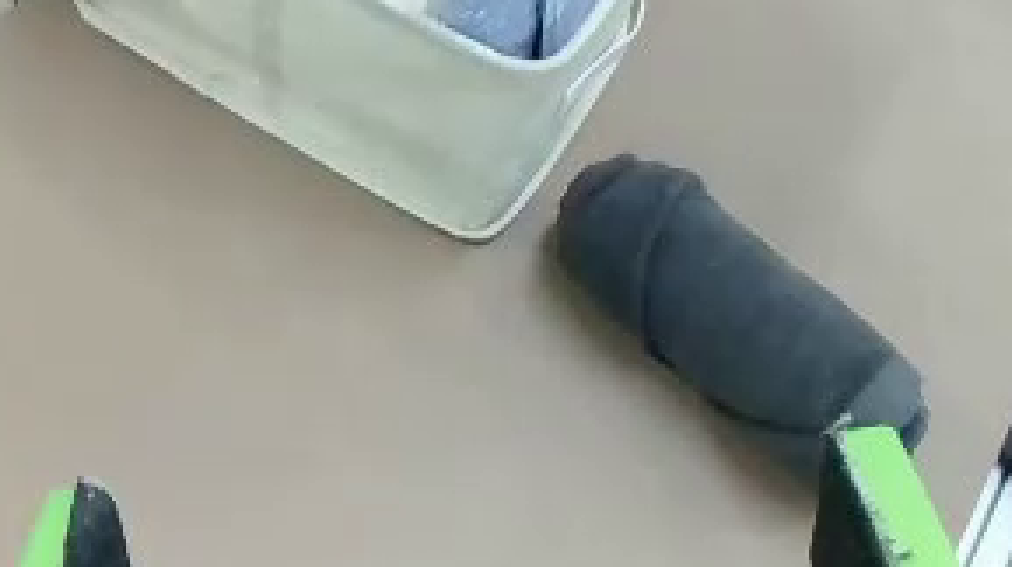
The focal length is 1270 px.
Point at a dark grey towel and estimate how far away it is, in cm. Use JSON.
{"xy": [712, 302], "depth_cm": 57.2}
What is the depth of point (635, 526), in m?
0.57
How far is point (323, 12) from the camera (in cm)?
58.5
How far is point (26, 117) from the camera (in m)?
0.67
